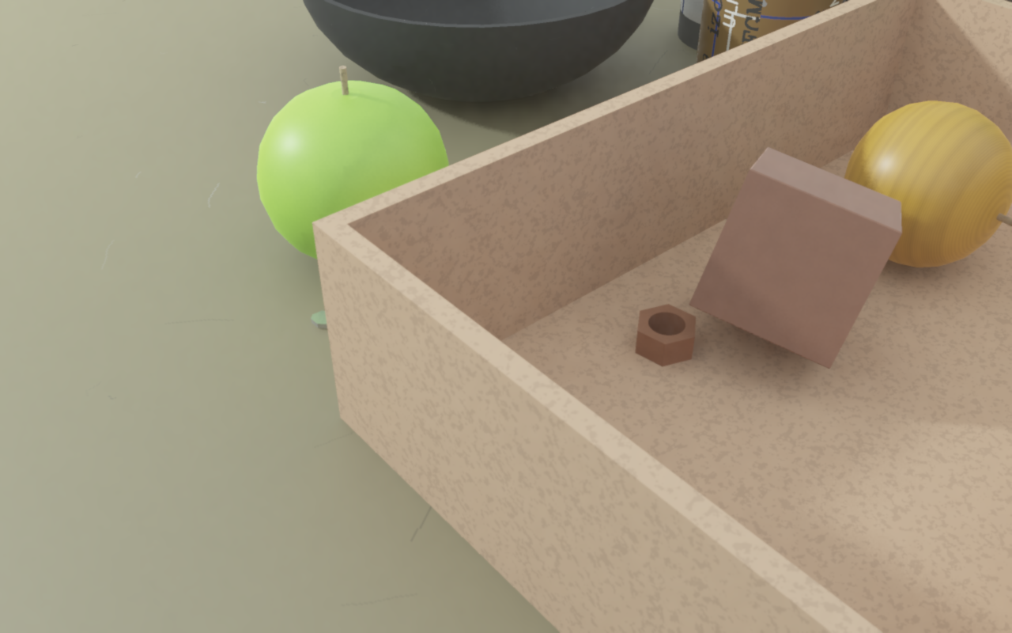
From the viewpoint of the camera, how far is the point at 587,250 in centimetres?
35.8

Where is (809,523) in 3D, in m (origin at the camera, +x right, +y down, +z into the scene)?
(0.087, 0.059, 0.287)

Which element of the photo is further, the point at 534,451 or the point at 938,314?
the point at 938,314

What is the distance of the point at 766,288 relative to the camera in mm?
314

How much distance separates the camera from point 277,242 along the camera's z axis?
1.325ft

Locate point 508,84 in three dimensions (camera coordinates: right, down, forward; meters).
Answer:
(0.001, -0.106, 0.457)

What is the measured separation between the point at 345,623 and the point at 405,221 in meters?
0.113

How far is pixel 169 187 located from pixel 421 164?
141 mm

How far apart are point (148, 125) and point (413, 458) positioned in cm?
27.4

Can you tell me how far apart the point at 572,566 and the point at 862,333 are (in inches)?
6.52

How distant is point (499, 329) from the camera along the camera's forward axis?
1.137 ft

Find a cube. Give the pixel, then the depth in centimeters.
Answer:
(798, 256), 30.8 centimeters

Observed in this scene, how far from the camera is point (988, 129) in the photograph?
13.80 inches

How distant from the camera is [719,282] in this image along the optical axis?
31.9cm

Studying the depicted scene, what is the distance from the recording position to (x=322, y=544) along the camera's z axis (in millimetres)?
285

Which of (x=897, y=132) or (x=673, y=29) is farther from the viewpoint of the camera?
(x=673, y=29)

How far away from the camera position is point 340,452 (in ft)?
1.027

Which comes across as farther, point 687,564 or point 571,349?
point 571,349
